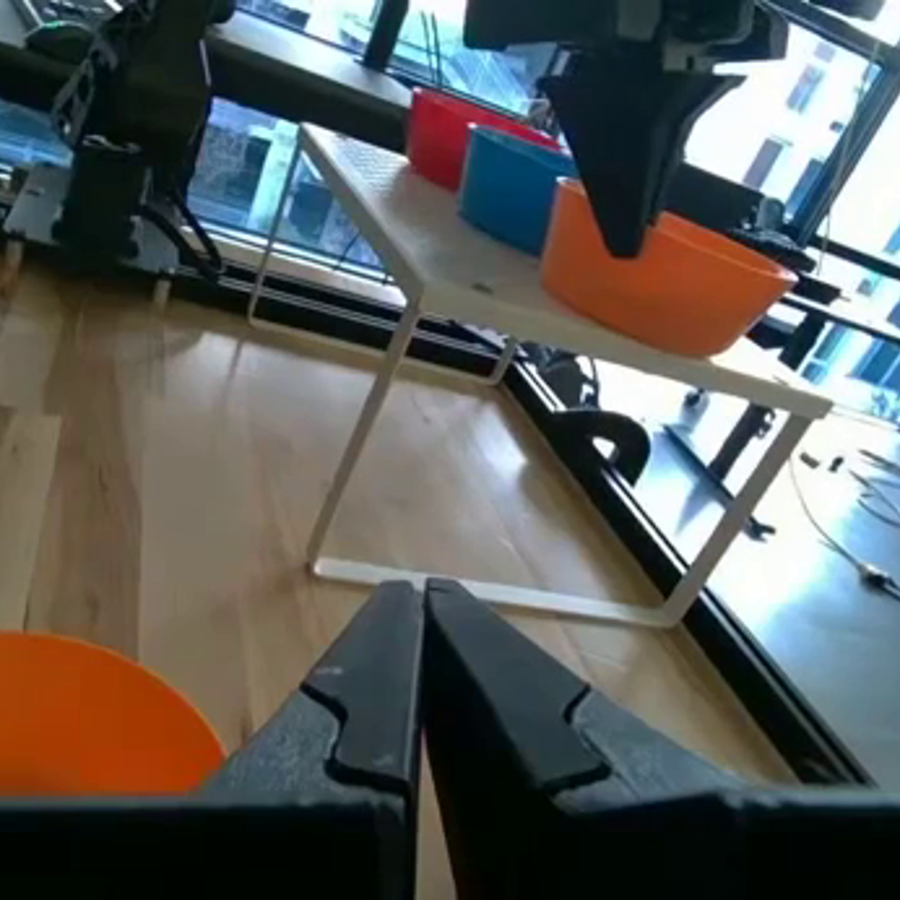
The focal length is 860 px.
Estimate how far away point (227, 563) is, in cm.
40.0
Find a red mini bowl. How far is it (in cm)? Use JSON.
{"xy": [443, 115], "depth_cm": 56.7}
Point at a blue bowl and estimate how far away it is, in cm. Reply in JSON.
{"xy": [513, 170], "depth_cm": 45.7}
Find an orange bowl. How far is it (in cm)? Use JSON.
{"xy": [685, 295], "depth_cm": 37.0}
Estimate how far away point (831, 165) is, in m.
3.63
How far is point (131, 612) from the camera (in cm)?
35.0
